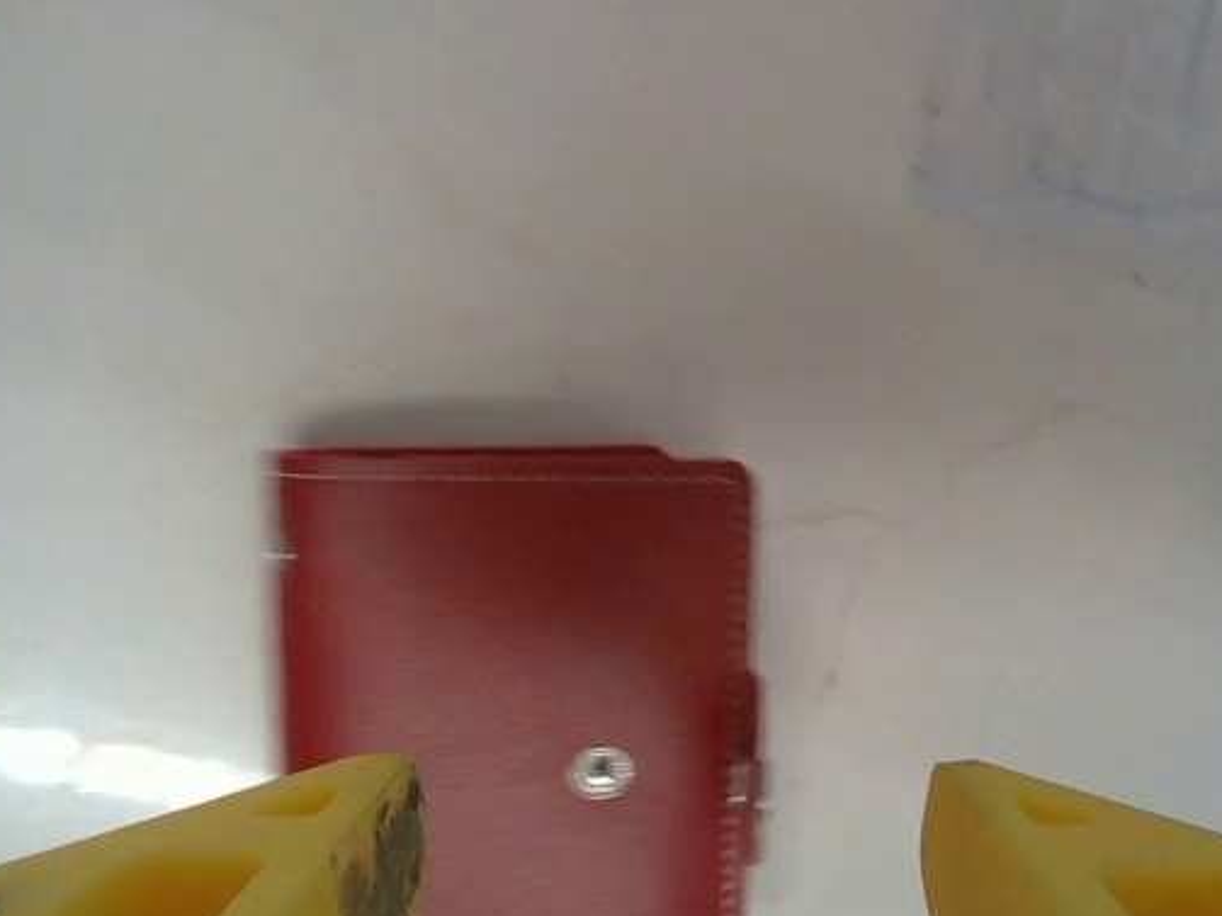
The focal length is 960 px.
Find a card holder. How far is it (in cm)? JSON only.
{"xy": [513, 618], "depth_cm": 15.6}
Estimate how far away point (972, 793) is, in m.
0.08
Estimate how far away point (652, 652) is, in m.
0.16
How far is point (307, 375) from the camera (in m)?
0.17
